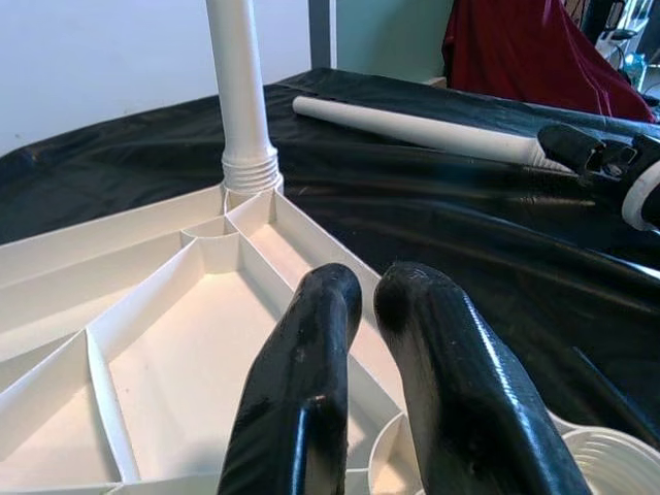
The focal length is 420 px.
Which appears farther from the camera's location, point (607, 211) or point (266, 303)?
point (607, 211)

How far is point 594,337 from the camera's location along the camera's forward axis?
27.1 centimetres

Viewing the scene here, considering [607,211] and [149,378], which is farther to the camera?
[607,211]

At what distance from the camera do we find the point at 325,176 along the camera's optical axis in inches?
18.05

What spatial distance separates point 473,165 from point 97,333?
385mm

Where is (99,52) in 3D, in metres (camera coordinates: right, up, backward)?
(-0.336, 0.279, -0.599)

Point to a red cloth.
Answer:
[536,53]

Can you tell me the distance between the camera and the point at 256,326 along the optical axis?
26.1cm

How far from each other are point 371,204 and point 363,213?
1.9 cm

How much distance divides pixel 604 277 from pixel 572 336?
0.251 feet

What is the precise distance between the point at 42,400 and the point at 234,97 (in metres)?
0.24

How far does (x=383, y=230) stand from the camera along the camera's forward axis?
0.37 metres

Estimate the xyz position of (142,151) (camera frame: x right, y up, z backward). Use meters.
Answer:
(-0.232, 0.116, -0.509)

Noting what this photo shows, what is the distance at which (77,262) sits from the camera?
286 mm

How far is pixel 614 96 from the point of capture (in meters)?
0.97

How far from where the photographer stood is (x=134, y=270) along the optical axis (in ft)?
1.00

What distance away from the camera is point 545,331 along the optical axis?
0.905 feet

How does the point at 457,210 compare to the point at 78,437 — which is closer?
the point at 78,437
